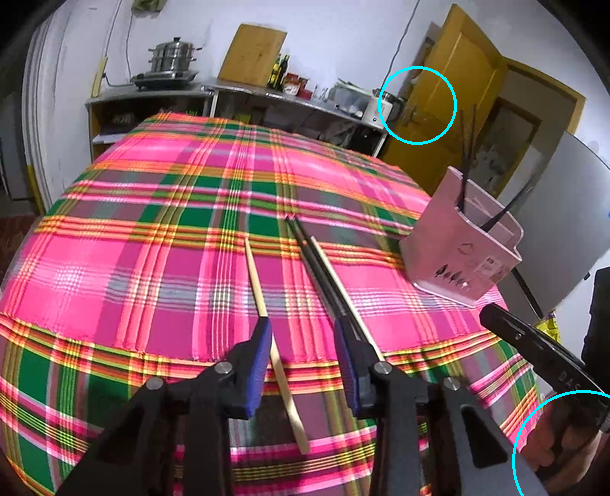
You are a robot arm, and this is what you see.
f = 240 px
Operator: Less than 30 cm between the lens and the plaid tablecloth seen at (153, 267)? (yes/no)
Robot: Yes
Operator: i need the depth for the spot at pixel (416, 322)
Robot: About 22.4 cm
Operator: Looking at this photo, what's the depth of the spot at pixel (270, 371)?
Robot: About 15.3 cm
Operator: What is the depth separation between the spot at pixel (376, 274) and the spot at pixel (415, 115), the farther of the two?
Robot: About 93.8 cm
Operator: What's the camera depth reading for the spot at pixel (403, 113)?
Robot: About 118.1 cm
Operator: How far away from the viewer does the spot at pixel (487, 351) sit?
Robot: About 22.8 cm
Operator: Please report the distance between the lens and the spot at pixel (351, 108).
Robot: About 123.7 cm
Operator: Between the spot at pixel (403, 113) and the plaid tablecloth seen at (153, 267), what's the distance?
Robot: About 159.3 cm
